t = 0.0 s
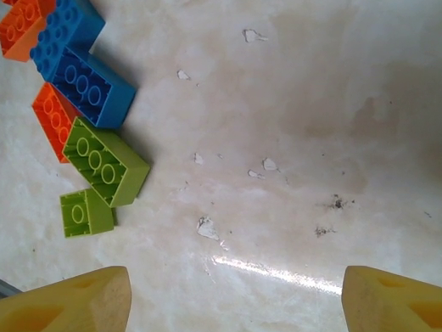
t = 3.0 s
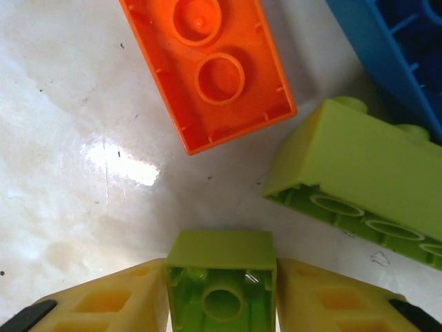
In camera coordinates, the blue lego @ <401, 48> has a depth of 5.8 centimetres.
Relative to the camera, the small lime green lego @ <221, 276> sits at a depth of 8.2 centimetres.
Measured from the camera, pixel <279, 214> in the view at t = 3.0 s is 9.3 centimetres away.
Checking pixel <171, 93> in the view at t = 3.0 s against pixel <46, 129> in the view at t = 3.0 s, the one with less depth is pixel <171, 93> in the view at t = 3.0 s.
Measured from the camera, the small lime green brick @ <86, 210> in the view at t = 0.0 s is 23.9 centimetres away.
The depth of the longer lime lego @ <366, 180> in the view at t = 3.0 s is 5.3 centimetres.
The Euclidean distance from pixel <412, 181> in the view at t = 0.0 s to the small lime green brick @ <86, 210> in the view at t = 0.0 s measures 20.4 centimetres.
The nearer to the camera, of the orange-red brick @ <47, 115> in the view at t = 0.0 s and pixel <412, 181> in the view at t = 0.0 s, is pixel <412, 181> in the view at t = 0.0 s.
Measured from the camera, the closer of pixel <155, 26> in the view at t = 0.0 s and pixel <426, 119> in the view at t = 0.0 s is pixel <426, 119> in the view at t = 0.0 s.
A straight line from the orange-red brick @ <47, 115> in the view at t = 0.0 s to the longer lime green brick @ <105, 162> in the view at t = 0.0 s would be 9.7 centimetres long.
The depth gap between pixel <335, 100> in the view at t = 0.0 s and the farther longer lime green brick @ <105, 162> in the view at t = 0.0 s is 6.5 centimetres.
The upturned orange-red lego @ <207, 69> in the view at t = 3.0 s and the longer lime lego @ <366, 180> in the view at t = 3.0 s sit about 4.7 centimetres from each other.
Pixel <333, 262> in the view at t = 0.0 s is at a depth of 16.3 centimetres.
